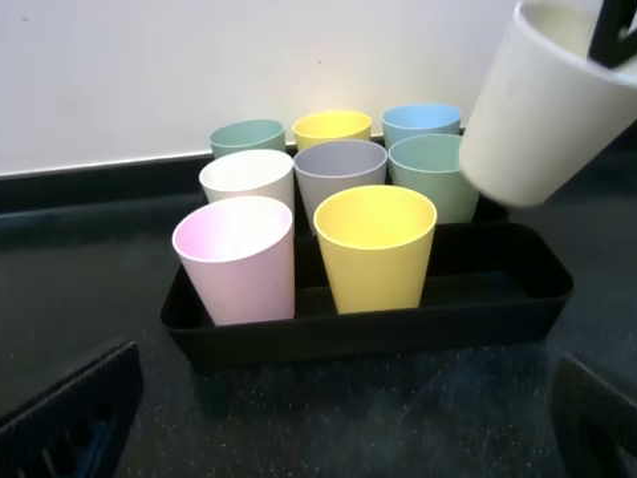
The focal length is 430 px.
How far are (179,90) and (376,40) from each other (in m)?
0.268

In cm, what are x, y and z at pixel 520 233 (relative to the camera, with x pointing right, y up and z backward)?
(17.7, 0.5, -37.1)

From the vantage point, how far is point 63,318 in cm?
40.5

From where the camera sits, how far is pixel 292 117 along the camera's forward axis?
23.54 inches

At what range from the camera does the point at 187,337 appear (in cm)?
31.0

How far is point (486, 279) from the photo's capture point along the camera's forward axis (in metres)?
0.389

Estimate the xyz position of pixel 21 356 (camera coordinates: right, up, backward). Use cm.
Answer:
(-25.2, -10.0, -36.6)

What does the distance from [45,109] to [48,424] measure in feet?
2.103

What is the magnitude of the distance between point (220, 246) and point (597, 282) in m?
0.329

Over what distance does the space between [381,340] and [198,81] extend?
17.12 inches

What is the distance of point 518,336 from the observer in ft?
1.041

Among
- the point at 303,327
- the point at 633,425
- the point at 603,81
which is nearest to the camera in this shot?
the point at 633,425

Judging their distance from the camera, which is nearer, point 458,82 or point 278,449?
point 278,449

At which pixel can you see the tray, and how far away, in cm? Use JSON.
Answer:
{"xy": [370, 336], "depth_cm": 31.4}

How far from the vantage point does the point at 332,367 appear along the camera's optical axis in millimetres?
323

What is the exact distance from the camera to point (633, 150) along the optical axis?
0.604 meters

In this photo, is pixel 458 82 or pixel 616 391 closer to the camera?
pixel 616 391

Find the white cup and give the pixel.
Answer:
(559, 113)

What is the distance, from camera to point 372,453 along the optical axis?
0.262 meters
